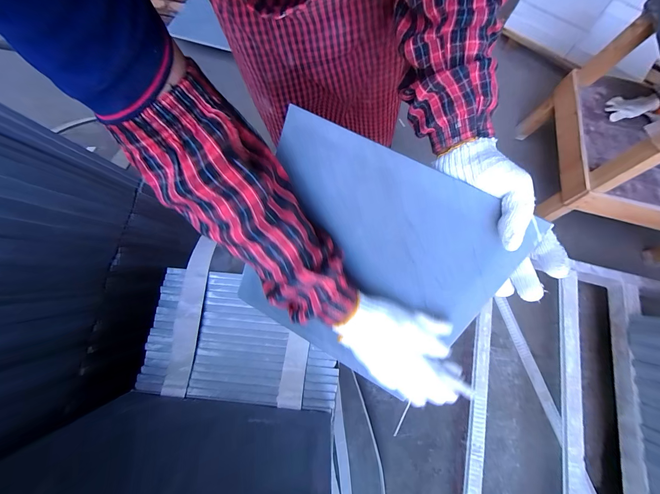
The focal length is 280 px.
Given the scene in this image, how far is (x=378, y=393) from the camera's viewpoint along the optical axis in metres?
0.890

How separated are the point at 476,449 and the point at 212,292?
766 mm

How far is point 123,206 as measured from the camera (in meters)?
0.482

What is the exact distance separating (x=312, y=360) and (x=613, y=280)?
1017 mm

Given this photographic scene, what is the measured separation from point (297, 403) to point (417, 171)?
371 mm

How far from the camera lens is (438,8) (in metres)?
0.255

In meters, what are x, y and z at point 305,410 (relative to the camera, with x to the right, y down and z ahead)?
(-0.036, 0.247, 0.418)

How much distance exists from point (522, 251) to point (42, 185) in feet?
1.823

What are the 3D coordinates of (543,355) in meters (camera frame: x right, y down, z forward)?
(0.719, 0.365, 0.936)

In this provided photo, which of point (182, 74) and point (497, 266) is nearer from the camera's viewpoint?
point (182, 74)

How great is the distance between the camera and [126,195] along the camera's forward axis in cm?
48.2

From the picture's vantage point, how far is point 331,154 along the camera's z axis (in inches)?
12.86

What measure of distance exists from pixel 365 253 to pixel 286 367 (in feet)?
0.764

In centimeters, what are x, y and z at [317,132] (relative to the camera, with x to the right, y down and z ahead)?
(-1.5, -13.4, 32.3)

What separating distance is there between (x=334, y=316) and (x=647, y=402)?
1001 millimetres

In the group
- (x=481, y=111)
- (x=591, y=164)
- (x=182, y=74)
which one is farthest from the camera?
(x=591, y=164)

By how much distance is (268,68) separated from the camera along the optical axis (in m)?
0.475

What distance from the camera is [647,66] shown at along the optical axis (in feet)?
4.097

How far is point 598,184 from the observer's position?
76.7 centimetres

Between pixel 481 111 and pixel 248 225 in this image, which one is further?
pixel 481 111

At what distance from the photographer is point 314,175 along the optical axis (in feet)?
1.125

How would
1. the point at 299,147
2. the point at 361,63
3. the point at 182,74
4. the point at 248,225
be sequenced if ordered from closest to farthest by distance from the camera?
the point at 182,74 < the point at 248,225 < the point at 299,147 < the point at 361,63

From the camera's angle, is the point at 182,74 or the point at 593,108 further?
the point at 593,108
